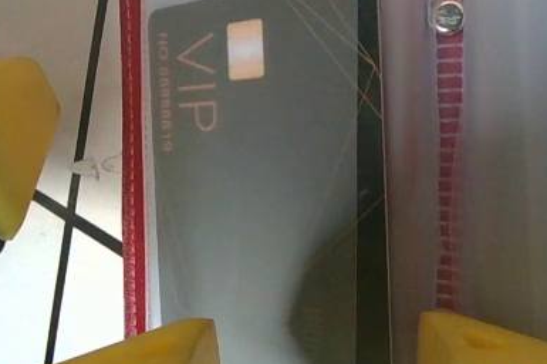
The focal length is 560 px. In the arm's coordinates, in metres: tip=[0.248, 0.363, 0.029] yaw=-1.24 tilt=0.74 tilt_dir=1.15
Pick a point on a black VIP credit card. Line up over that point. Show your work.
Black VIP credit card: pixel (270, 192)
Spot straight below the gripper: (336, 334)
Error right in the picture ≈ -0.014 m
Error up in the picture ≈ 0.025 m
Picture right, in the arm's axes = (cos(yaw), sin(yaw)) = (cos(-1.24), sin(-1.24)) = (0.325, -0.946)
Picture up, in the arm's axes = (-sin(yaw), cos(yaw)) = (0.946, 0.325)
Move = error right × picture right + error up × picture up = -0.014 × (0.325, -0.946) + 0.025 × (0.946, 0.325) = (0.019, 0.021) m
Target = tip + move = (0.248, 0.363) + (0.019, 0.021) = (0.267, 0.384) m
Length of the move = √(0.019² + 0.021²) = 0.028 m
Lined up before the move (within 0.02 m)? 0.028 ≥ 0.02, so no
